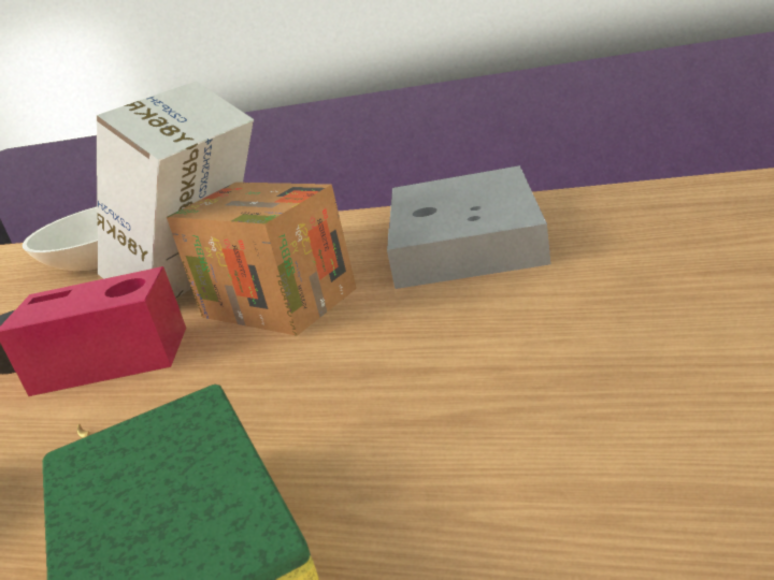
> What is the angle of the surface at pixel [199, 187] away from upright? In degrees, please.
32°
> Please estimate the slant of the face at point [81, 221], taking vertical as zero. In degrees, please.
26°
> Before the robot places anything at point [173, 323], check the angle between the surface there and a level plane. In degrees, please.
90°
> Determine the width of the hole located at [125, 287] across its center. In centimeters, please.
2 cm
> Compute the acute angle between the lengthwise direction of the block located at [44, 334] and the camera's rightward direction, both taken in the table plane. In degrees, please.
4°
